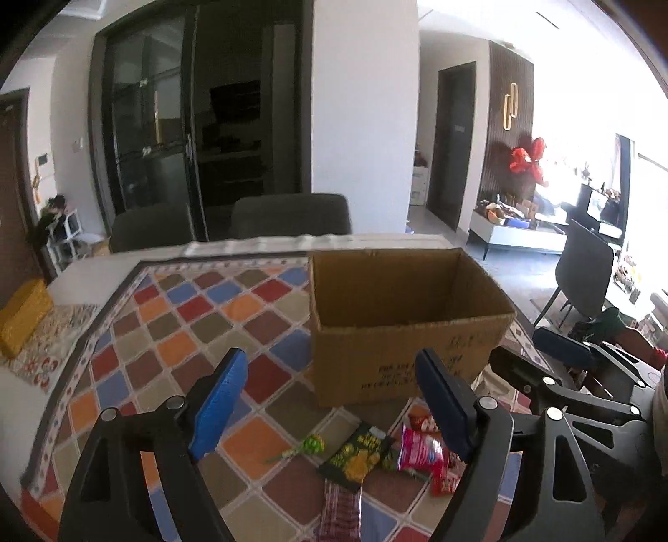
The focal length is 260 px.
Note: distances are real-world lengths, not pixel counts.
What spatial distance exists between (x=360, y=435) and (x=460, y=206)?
301.5 centimetres

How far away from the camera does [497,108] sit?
1662mm

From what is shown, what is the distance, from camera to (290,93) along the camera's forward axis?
1.156 meters

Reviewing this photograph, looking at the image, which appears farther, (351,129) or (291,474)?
(351,129)

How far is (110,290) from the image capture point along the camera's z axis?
0.498 meters

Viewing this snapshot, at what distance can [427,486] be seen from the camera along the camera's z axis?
0.683ft

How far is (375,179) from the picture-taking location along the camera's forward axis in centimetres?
138.9

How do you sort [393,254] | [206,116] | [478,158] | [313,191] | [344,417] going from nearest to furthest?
[344,417]
[393,254]
[313,191]
[478,158]
[206,116]

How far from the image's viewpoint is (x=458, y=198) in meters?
2.703

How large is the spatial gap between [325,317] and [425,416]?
0.682ft

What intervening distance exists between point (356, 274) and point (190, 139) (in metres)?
1.487

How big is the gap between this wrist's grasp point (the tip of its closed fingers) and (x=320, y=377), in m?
0.142

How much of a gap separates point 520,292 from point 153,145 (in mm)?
2991

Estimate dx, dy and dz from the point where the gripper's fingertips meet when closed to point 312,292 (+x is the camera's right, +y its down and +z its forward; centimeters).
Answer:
(-1.8, -2.6, 13.1)

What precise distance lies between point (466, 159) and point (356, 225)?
1.930 metres

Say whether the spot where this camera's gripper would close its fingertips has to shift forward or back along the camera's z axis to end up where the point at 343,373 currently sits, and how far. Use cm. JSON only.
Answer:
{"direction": "forward", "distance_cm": 12.5}

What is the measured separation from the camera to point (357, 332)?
0.219 metres

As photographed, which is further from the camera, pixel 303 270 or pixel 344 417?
pixel 303 270

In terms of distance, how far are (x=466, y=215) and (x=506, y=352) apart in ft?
9.430

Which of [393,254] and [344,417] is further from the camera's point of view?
[393,254]

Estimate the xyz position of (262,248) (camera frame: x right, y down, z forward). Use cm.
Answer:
(-18.7, -9.6, 67.7)

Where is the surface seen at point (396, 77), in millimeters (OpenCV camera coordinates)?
(361, -1137, 1039)

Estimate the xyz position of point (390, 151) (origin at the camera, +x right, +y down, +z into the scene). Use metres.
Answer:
(0.336, -0.752, 1.298)

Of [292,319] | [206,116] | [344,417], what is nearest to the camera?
[344,417]

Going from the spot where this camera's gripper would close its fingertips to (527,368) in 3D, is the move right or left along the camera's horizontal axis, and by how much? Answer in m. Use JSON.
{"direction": "right", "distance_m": 0.108}

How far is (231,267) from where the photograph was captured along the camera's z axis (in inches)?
23.31

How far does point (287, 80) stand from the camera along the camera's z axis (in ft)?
3.669
